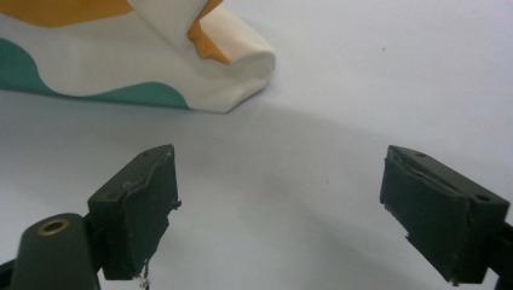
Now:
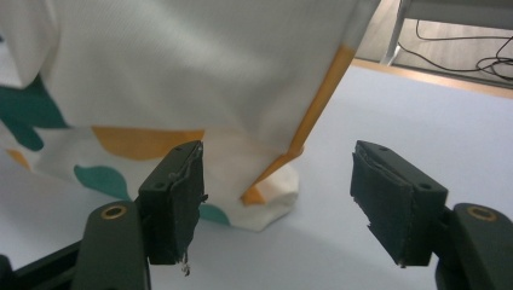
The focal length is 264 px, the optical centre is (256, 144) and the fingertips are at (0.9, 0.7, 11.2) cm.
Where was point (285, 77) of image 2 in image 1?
out of view
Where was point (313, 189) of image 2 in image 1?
[294, 63]
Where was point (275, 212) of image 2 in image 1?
[246, 86]
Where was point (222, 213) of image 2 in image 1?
[175, 93]
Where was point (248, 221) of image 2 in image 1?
[211, 100]
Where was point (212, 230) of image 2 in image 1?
[165, 118]
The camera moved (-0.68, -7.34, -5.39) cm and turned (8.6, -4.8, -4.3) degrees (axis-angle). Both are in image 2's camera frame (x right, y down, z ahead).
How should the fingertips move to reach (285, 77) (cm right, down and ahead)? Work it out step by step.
Match in image 1: out of view, so can't triangulate
Depth by eye ≈ 12.5 cm
Right of the camera = (x - centre x) * depth / focal length = (285 - 256) * 12.5 / 264 = 1.4 cm
Down from the camera = (y - centre y) * depth / focal length = (77 - 144) * 12.5 / 264 = -3.2 cm
Offset = (right, down, depth) - fingertips = (1.4, -3.2, 12.5) - (0.9, 0.7, 11.2) = (0.5, -3.9, 1.3) cm
If I closed now, would that point be between the fingertips? no
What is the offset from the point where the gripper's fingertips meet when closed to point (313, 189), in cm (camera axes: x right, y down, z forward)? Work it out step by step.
Match in image 1: (294, 63)
Lens distortion: small
With the camera's turn undone = (294, 63) rotated by (-8.6, 4.8, 4.3) degrees = (320, 108)
Shift in y = 108 - 189 = -81 px
Pixels from centre = 108 - 144 = -36 px
Depth = (focal length * move down - pixels from centre * move ahead) / shift = (264 * (-7.34) - (-36) * (-5.39)) / (-81) = (-1937.76 - 194.04) / (-81) = -2131.8 / (-81) = 26.3 cm
Right of the camera = (x - centre x) * depth / focal length = (313 - 256) * 26.3 / 264 = 5.7 cm
Down from the camera = (y - centre y) * depth / focal length = (189 - 144) * 26.3 / 264 = 4.5 cm
Offset = (right, down, depth) - fingertips = (5.7, 4.5, 26.3) - (0.9, 0.7, 11.2) = (4.8, 3.8, 15.1) cm
If I closed now, would that point be between the fingertips? no
